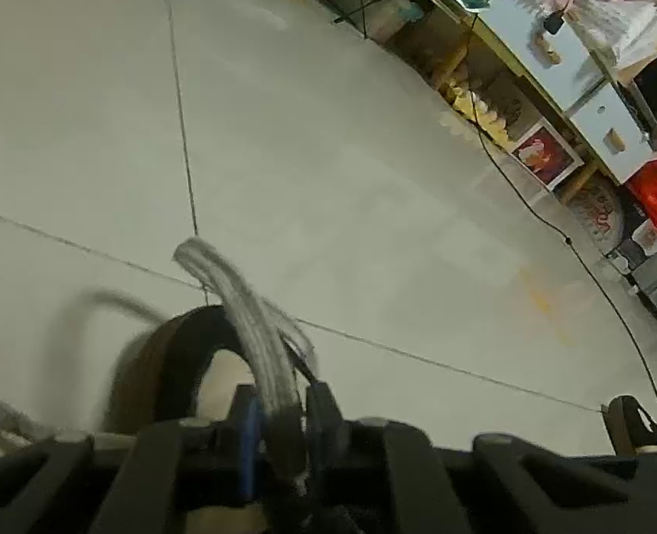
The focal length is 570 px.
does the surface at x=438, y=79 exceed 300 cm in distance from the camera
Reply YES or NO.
NO
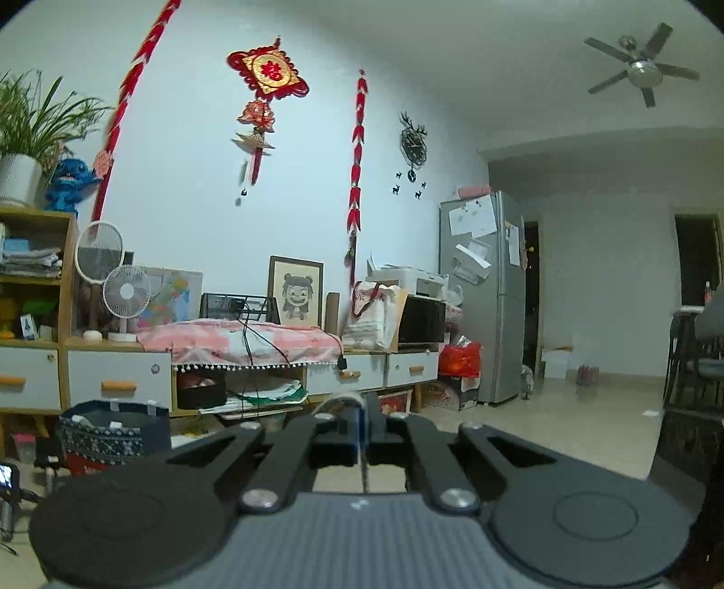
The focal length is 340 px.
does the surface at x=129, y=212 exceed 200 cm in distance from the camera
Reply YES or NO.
NO
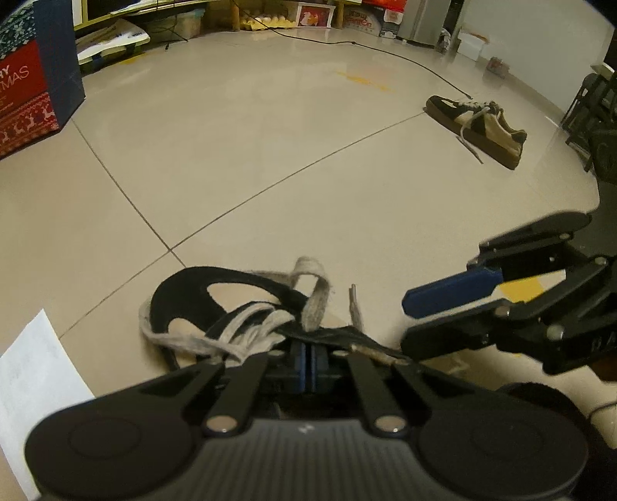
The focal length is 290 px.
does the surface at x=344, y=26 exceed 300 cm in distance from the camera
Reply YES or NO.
NO
